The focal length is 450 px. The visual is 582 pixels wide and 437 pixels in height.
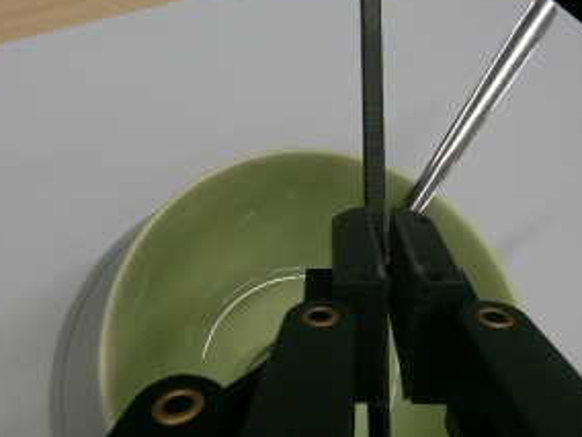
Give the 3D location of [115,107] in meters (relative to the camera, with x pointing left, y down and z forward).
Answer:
(0.087, -0.055, 0.233)

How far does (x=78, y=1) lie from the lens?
0.291 meters

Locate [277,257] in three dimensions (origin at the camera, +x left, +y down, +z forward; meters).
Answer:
(0.005, 0.015, 0.177)

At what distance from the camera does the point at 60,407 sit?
161 mm

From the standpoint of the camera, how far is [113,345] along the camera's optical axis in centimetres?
11.3

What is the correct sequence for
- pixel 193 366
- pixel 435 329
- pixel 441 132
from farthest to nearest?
1. pixel 441 132
2. pixel 193 366
3. pixel 435 329

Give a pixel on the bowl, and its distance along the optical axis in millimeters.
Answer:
(214, 236), 156 millimeters

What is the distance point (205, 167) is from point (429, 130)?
0.137 meters

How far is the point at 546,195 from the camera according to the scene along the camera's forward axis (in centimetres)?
25.7

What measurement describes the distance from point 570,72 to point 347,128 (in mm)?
213

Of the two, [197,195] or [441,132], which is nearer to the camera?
[197,195]

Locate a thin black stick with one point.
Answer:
[371,93]

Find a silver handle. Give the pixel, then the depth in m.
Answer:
[486, 97], 0.146 m

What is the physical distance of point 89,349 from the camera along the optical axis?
171 millimetres

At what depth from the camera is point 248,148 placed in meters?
0.235

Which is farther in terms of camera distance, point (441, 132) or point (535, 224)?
point (441, 132)

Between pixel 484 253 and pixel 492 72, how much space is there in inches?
2.45

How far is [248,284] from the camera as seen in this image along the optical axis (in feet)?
0.581

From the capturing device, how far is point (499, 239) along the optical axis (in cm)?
23.5

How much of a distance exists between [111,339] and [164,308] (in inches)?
1.22
